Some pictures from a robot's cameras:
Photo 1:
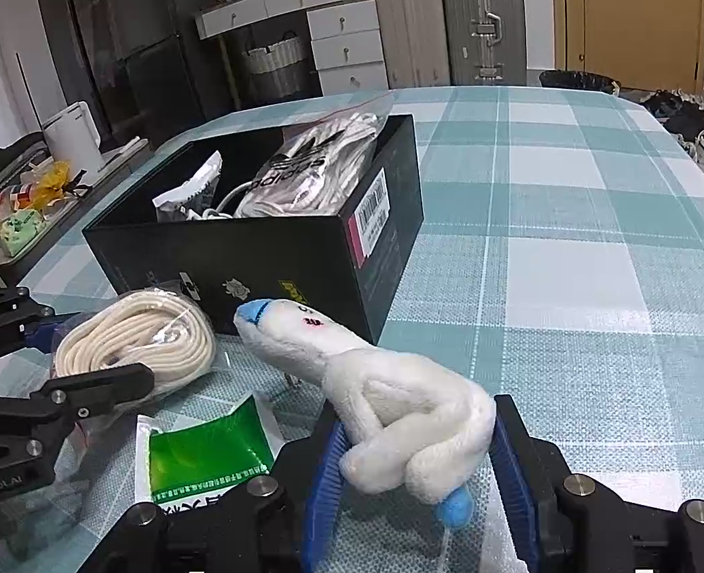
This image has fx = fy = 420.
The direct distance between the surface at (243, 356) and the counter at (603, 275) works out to 20.0 centimetres.
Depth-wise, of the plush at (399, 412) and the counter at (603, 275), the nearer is the plush.
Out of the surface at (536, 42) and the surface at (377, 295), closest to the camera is the surface at (377, 295).
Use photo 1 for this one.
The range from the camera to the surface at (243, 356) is 21.3 centimetres.
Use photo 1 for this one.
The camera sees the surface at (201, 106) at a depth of 211.2 centimetres.
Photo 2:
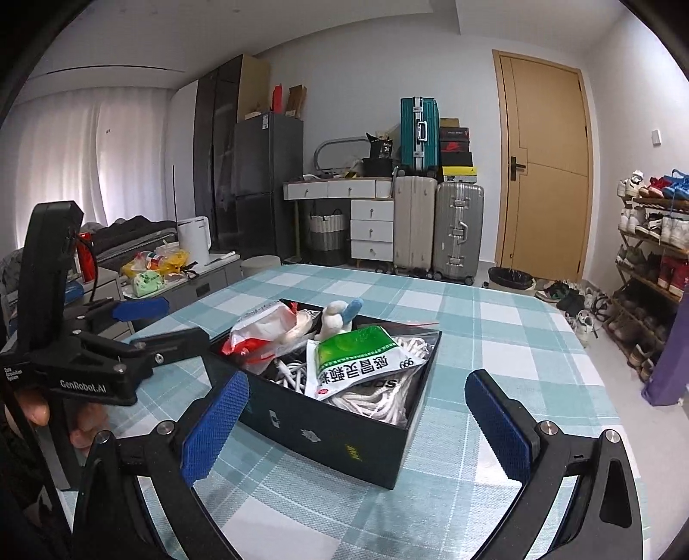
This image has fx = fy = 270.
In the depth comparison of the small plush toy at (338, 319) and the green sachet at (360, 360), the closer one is the green sachet.
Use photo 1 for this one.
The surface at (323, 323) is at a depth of 13.2 centimetres.
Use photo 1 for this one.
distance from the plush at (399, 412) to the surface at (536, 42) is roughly 243.7 centimetres
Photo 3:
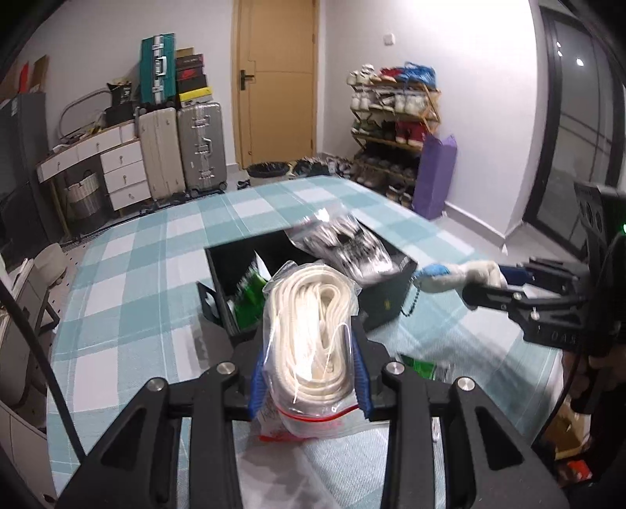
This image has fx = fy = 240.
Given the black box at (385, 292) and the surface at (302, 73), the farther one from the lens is the surface at (302, 73).
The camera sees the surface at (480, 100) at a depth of 93.5 centimetres.
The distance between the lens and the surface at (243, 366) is 7.8 centimetres.
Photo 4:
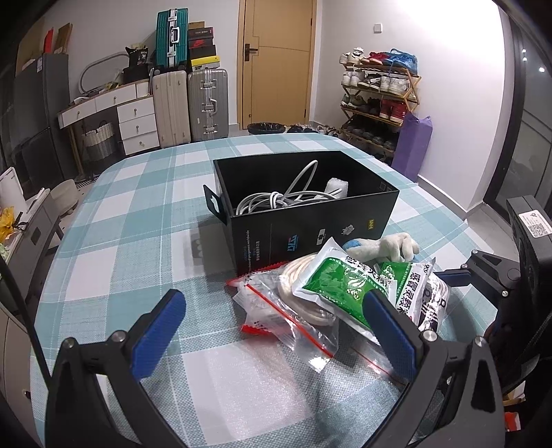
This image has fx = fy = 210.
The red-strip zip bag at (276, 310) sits 12.9 centimetres from the camera.
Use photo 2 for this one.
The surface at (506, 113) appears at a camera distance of 160.3 centimetres.
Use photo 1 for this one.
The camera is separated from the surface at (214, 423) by 15.7 centimetres.
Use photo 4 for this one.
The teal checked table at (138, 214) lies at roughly 26.4 centimetres from the camera.
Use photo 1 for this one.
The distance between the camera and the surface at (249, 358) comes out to 21.1 centimetres.
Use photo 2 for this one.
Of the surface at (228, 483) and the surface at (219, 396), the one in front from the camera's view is the surface at (219, 396).
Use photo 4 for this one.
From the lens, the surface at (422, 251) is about 23.2 centimetres away.
